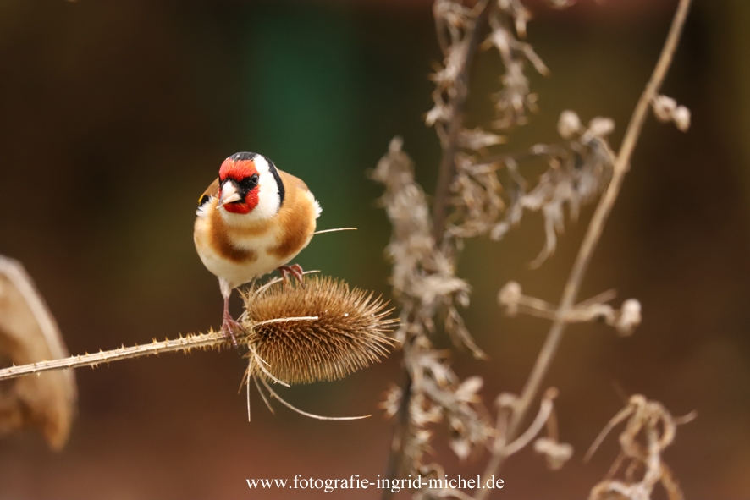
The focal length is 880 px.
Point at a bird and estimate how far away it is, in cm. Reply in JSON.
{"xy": [252, 225], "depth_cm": 37.2}
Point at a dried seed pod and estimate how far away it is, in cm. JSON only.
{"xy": [320, 337], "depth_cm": 37.7}
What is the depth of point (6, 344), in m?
0.49
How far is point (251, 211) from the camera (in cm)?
36.8
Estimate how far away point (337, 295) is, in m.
0.38
